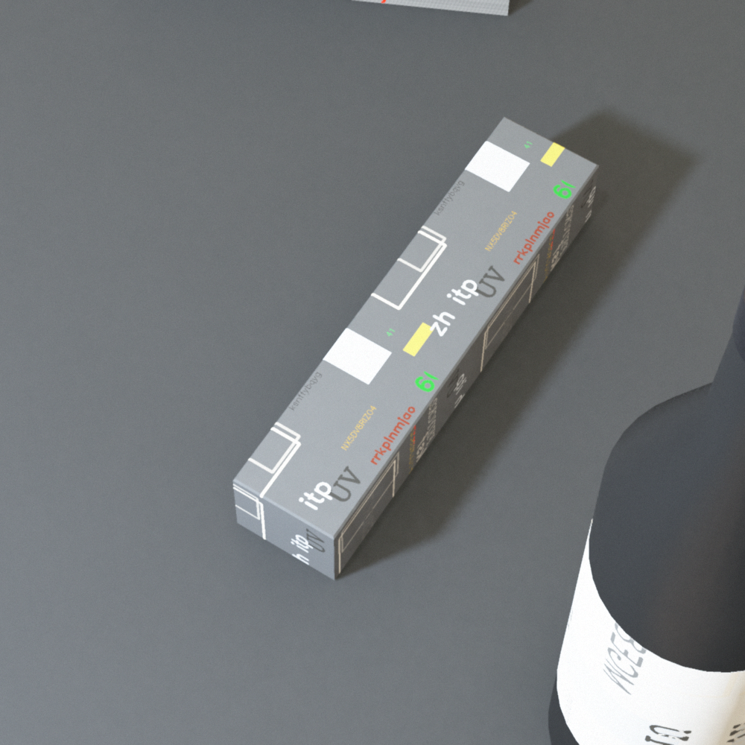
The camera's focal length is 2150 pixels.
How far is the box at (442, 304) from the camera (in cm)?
86.9
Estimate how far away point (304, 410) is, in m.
0.802
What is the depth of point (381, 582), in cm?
81.0
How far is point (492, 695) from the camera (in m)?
0.789
